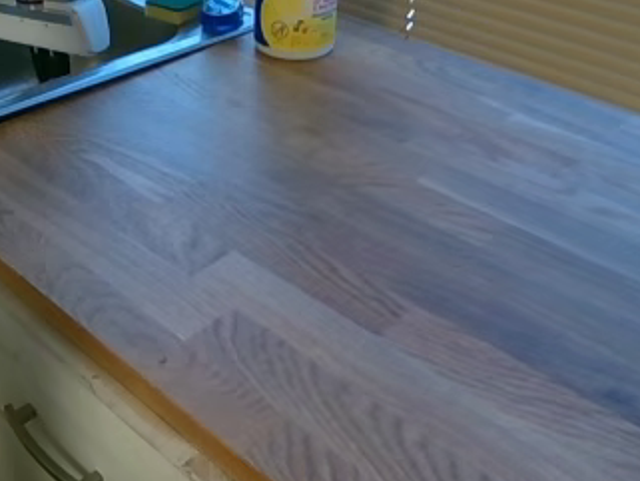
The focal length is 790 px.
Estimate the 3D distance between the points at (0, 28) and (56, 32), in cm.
10.9
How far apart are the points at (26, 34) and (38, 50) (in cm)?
2.6
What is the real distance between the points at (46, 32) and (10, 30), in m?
0.070
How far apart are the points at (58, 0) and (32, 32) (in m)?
0.088
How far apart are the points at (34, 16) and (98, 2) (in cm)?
9.9
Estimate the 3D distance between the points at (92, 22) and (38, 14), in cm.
9.0
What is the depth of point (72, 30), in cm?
100.1
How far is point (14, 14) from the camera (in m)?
1.050
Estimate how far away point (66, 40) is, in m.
1.015
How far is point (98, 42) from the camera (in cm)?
99.9
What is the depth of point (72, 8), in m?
0.973
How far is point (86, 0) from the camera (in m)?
0.982
